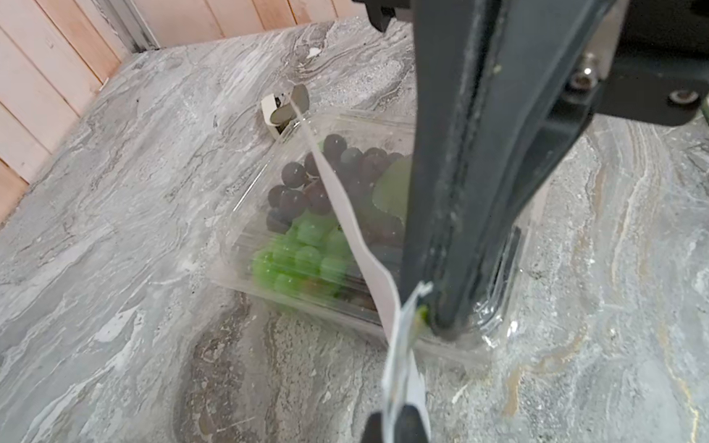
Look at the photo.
I wonder if the surface at (216, 249) is further away from the camera than the surface at (568, 338). Format: JSON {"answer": true}
How far away does the surface at (592, 232) sit from the point where this was shot, in cm? Roughly is fine. Format: JSON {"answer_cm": 34}
Could you estimate how far the surface at (41, 382) is from the camera, in cm? Roughly is fine. Format: JSON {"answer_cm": 42}
